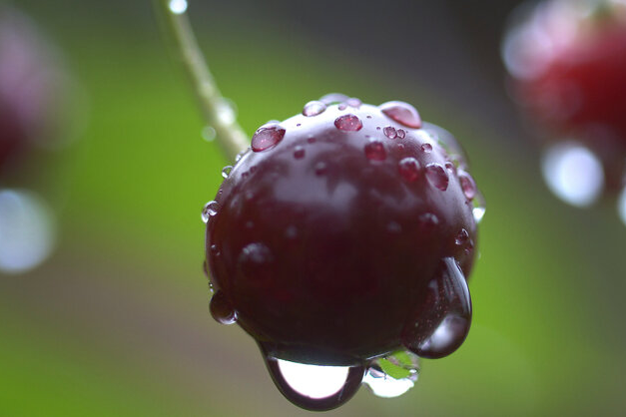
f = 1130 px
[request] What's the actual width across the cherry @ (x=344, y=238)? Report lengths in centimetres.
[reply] Roughly 2.0 centimetres
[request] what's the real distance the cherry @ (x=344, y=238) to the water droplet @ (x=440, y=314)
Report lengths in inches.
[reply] Roughly 0.4 inches
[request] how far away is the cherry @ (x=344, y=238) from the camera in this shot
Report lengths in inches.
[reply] Roughly 3.1 inches
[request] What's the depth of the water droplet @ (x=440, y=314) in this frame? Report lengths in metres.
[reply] Roughly 0.080 metres
